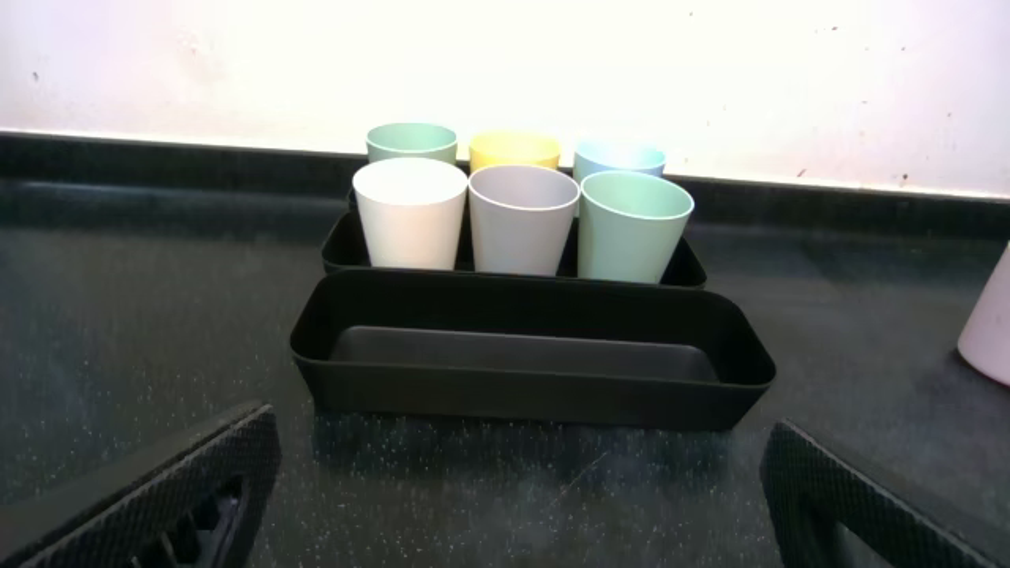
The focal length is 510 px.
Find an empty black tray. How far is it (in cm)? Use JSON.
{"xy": [521, 355], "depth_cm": 33.2}
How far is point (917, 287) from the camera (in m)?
0.433
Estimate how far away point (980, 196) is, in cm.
49.2
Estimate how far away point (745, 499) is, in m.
0.253
